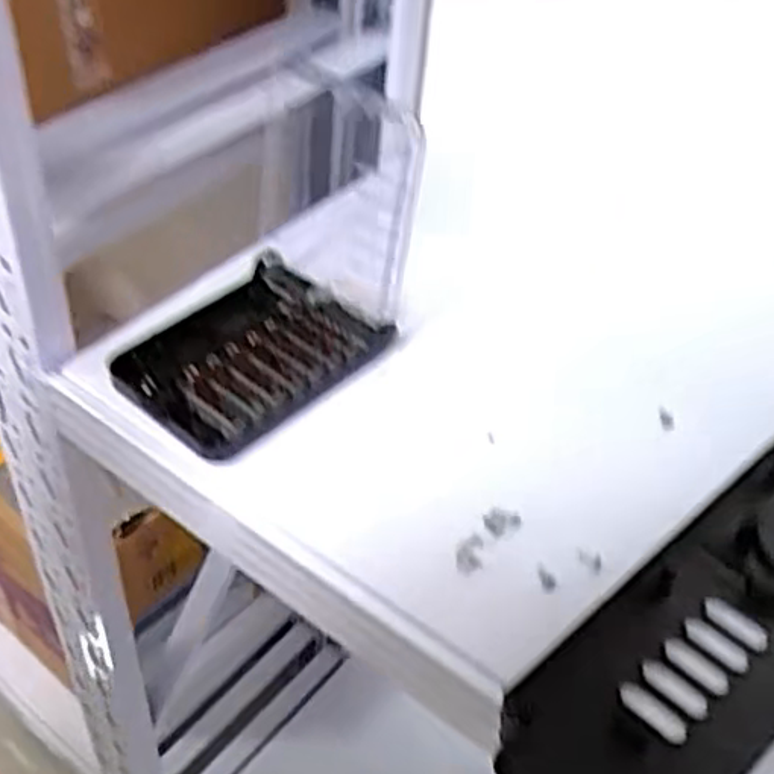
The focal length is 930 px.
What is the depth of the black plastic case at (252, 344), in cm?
58.1
